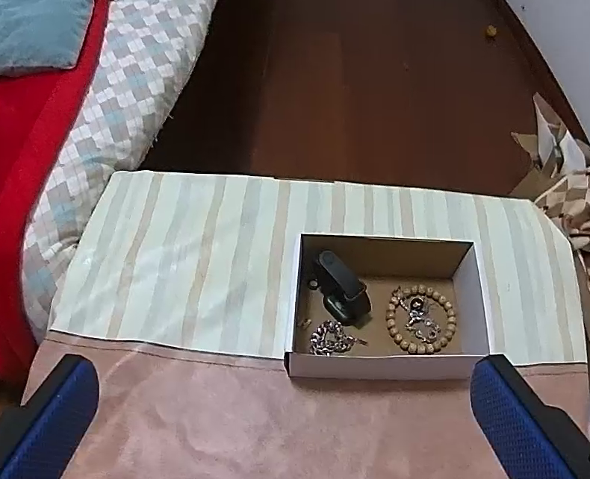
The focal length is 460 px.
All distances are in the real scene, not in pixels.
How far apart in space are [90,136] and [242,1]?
1.365m

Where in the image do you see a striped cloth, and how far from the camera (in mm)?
[188,256], 490 mm

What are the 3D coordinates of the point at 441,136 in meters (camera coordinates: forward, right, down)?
(1.231, 0.415, -0.288)

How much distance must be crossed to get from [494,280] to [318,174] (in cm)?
71.8

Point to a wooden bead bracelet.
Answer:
(421, 319)

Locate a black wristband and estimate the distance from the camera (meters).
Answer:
(339, 287), 0.423 meters

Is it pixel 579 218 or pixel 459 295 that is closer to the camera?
pixel 459 295

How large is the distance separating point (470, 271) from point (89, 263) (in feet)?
1.330

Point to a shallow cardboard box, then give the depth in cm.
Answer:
(473, 301), 40.7 cm

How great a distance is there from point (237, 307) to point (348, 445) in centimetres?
17.6

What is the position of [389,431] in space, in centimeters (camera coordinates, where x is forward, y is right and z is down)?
(39.0, 8.7, 17.7)

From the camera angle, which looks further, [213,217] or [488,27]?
[488,27]

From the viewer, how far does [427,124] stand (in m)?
1.260

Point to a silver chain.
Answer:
(331, 338)

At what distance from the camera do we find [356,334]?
17.44 inches

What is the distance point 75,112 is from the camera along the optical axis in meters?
0.579

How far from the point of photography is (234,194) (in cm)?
53.9

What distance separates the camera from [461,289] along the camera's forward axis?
44.7cm

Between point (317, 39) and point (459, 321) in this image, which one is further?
point (317, 39)

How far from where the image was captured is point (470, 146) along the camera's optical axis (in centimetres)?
121.7

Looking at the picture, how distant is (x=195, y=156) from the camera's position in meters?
1.164

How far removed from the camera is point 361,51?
57.38 inches
